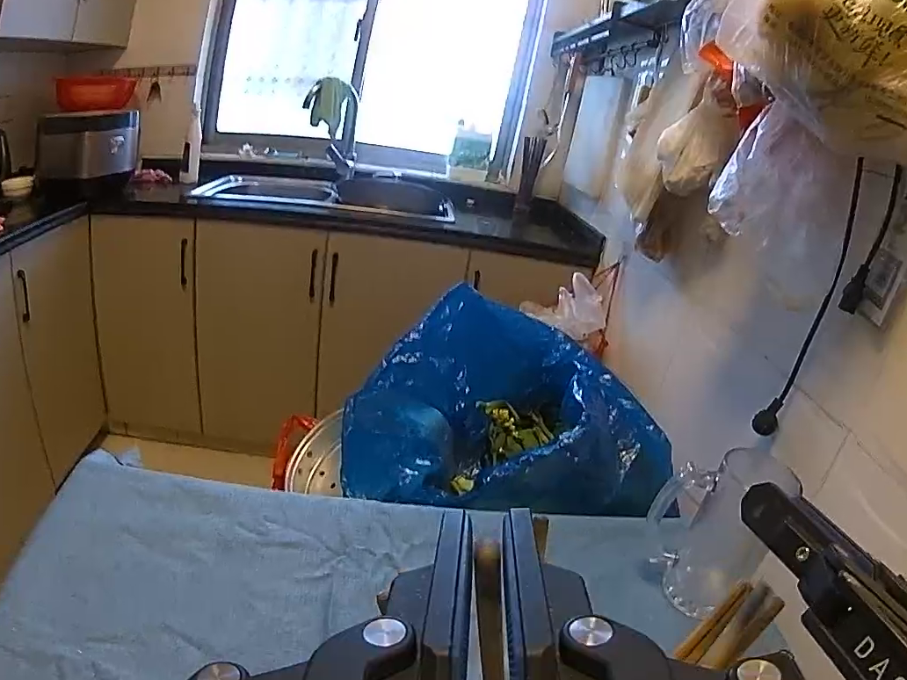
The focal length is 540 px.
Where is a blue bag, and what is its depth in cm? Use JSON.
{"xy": [415, 423], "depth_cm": 73.4}
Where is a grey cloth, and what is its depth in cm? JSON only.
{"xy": [147, 575], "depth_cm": 36.0}
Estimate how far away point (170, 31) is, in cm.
134.5
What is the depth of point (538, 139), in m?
1.632
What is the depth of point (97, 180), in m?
1.133
